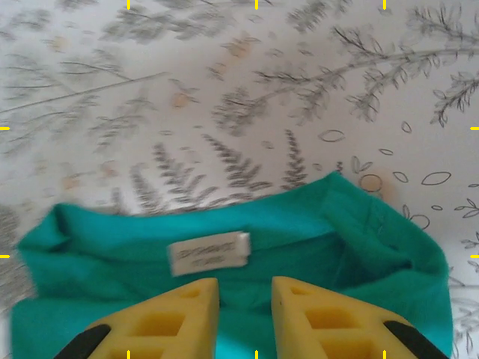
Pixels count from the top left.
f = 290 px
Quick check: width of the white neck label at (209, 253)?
0.6 inches.

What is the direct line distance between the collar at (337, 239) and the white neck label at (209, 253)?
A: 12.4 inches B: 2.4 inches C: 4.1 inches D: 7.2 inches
B

